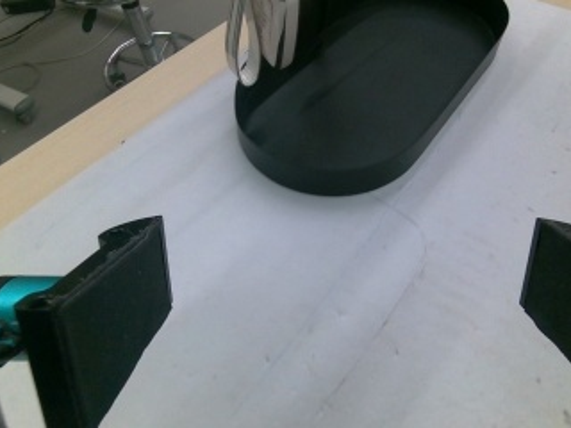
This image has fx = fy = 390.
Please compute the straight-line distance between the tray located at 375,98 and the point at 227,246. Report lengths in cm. Roughly 17.8 cm.
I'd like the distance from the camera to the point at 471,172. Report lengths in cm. The camera is 27.5 cm from the point at 471,172.
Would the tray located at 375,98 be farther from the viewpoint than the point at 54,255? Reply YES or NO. YES
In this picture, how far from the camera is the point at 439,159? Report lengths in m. That's 0.284 m.
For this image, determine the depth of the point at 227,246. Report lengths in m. 0.254 m or so.
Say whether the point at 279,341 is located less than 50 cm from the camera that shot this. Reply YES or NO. YES
